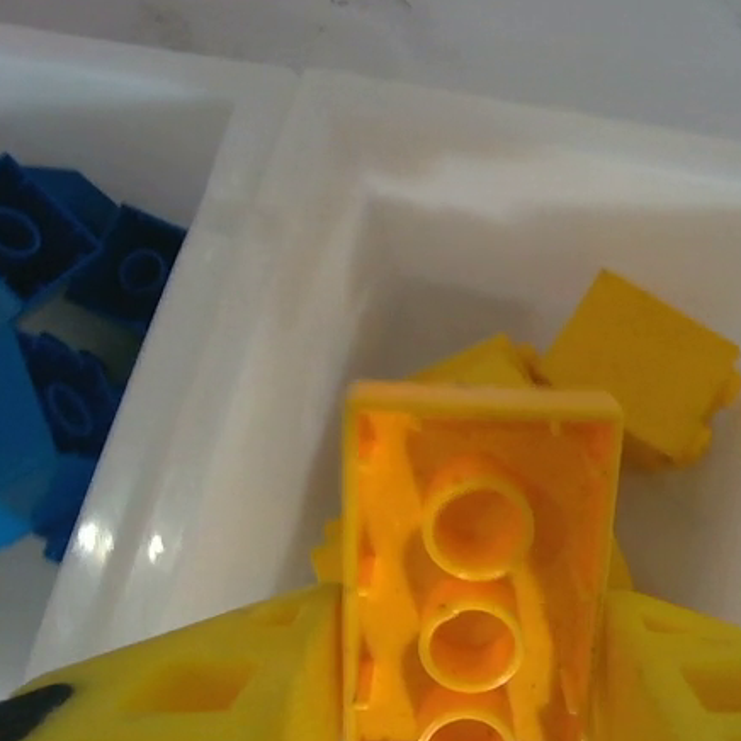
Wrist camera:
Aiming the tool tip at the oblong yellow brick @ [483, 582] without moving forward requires 1 millimeter right and 14 millimeters up.
